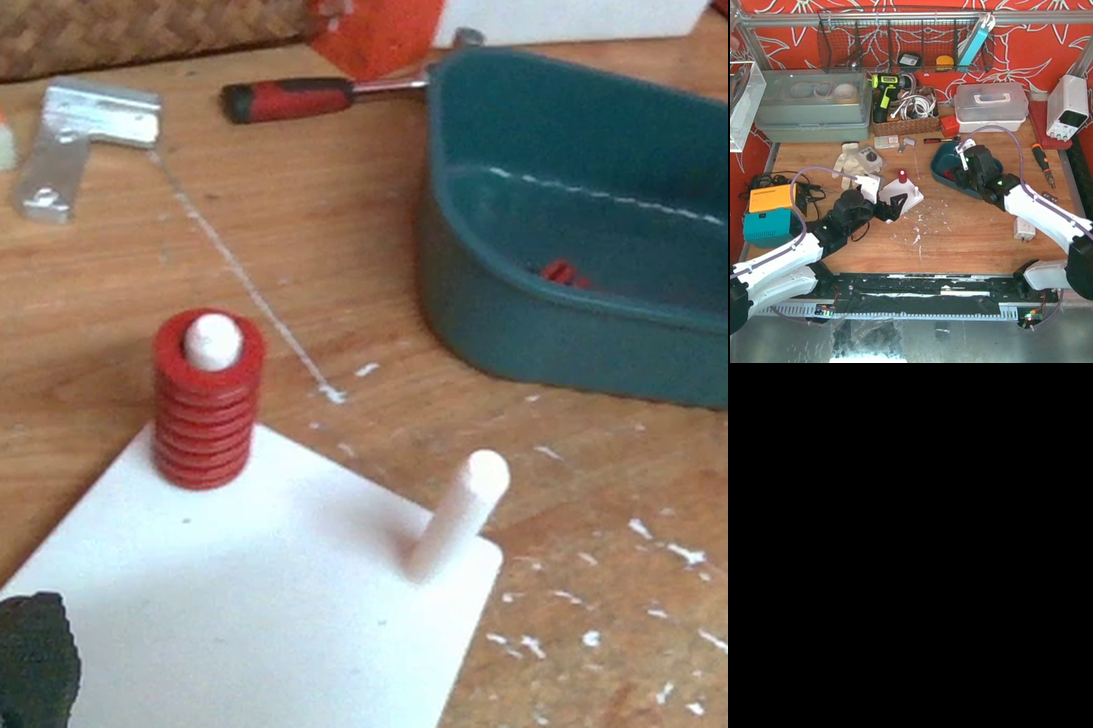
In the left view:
Q1. How wide is the red spring near (x=207, y=404) from the gripper's point of view?
A1. 2.7 cm

Q2. please estimate depth for the worktop near (x=720, y=526)
Options: 31.8 cm | 21.6 cm
A2. 31.8 cm

